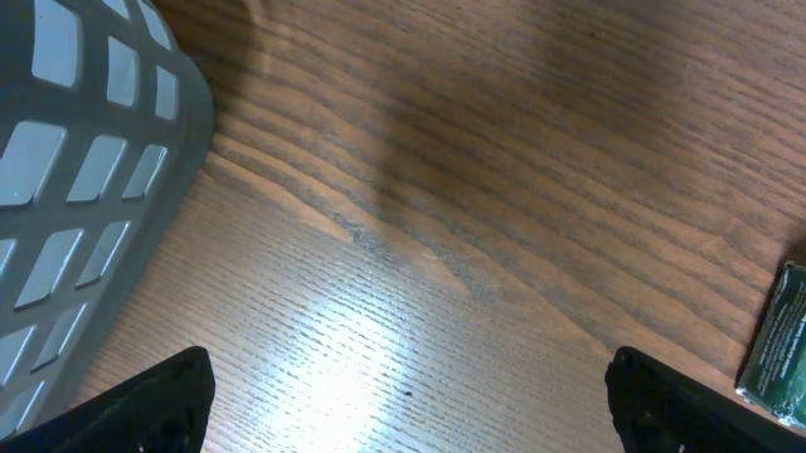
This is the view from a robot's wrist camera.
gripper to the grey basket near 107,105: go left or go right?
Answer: left
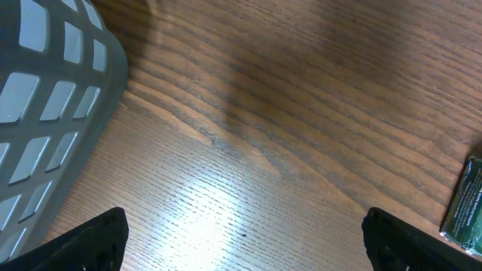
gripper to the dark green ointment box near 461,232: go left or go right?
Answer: right
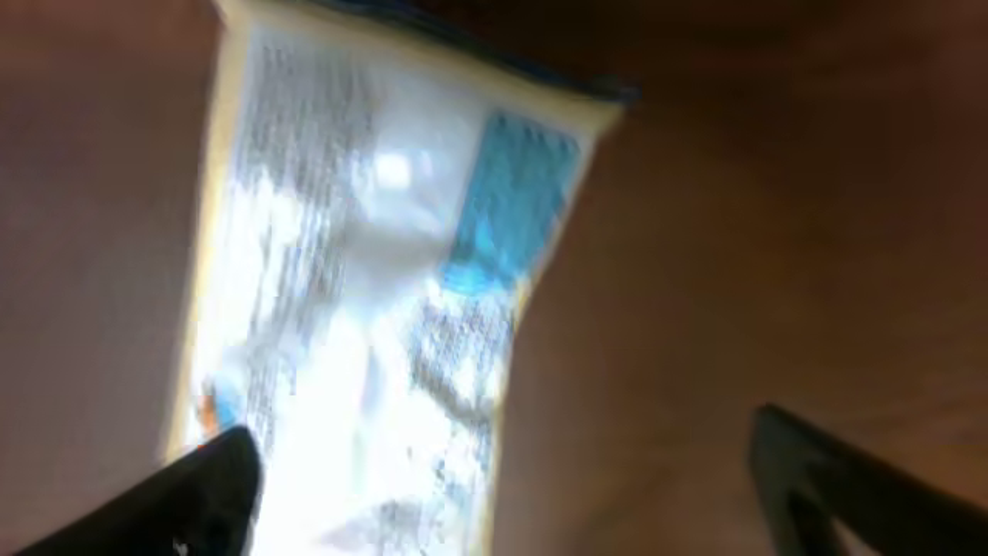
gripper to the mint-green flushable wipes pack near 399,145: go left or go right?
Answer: left
